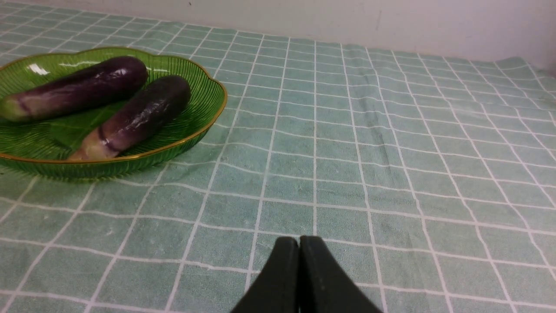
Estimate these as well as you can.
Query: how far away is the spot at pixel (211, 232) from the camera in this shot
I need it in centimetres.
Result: 31.2 cm
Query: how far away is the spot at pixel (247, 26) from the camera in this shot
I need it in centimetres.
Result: 73.5 cm
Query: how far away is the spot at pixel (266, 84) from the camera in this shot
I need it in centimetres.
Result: 55.2 cm
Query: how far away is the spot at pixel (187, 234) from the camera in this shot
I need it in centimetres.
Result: 30.8 cm
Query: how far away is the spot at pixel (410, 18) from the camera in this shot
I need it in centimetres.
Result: 70.2 cm
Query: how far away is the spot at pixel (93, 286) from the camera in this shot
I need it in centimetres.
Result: 26.3 cm
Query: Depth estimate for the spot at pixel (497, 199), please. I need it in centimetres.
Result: 38.8 cm
